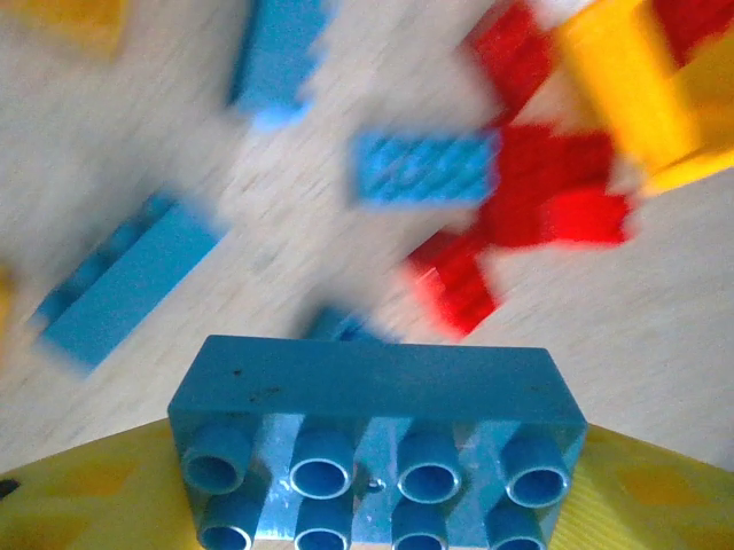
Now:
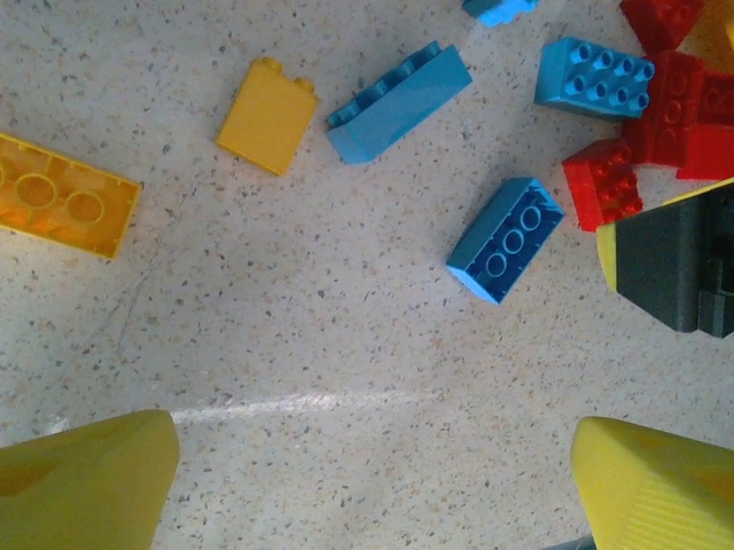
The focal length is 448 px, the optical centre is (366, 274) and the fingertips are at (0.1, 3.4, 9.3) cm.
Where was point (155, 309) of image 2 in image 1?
out of view
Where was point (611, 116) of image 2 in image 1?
[450, 207]
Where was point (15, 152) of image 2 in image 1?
out of view
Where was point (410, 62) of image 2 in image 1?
[126, 230]
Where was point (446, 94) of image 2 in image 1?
[196, 254]
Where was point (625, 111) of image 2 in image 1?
[464, 203]
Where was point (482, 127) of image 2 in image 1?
[281, 252]
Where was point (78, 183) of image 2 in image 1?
out of view
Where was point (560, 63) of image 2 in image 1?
[364, 168]
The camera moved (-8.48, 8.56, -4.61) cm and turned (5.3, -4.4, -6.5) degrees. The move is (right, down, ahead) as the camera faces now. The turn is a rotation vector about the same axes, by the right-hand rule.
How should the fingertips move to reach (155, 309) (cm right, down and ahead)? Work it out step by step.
Same point in image 1: out of view, so can't triangulate
Depth by eye ~ 20.1 cm
Right of the camera = (x - centre x) * depth / focal length = (155 - 366) * 20.1 / 448 = -9.5 cm
Down from the camera = (y - centre y) * depth / focal length = (309 - 274) * 20.1 / 448 = 1.6 cm
From the fingertips = (right, down, depth) - fingertips = (-9.5, 1.6, 20.1) - (0.1, 3.4, 9.3) = (-9.6, -1.8, 10.8) cm
Is that point where the fingertips would close? no
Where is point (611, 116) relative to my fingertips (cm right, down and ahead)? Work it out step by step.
Same point in image 1: (450, 207)
Lens distortion: small
Without the rotation = (450, 207) rotated by (-5.3, 4.4, 6.5) degrees = (490, 260)
Shift in y = 260 - 116 = 144 px
Pixels from centre = 260 - 274 = -14 px
Depth = (focal length * move down - pixels from centre * move ahead) / shift = (448 * 8.56 - (-14) * (-4.61)) / 144 = (3834.88 - 64.54) / 144 = 3770.34 / 144 = 26.2 cm
Right of the camera ~ 14.5 cm
Down from the camera ~ -9.4 cm
From the fingertips = (right, down, depth) - fingertips = (14.5, -9.4, 26.2) - (0.1, 3.4, 9.3) = (14.4, -12.8, 16.9) cm
Is that point where the fingertips would close? no
